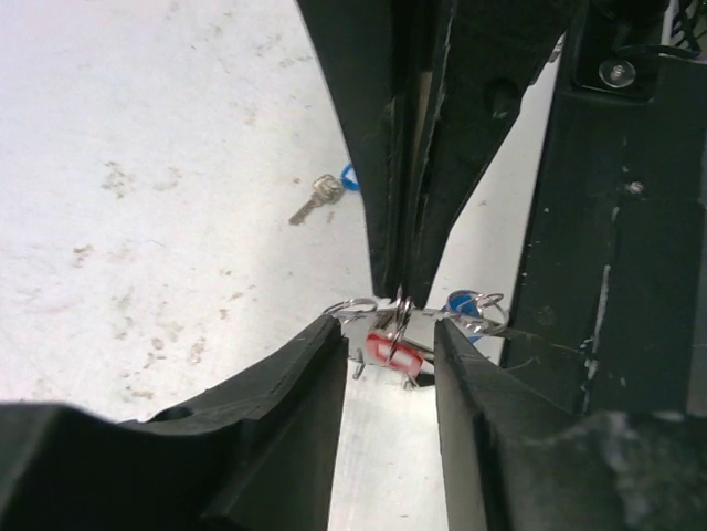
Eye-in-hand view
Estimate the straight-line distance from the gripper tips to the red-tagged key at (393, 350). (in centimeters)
2.0 centimeters
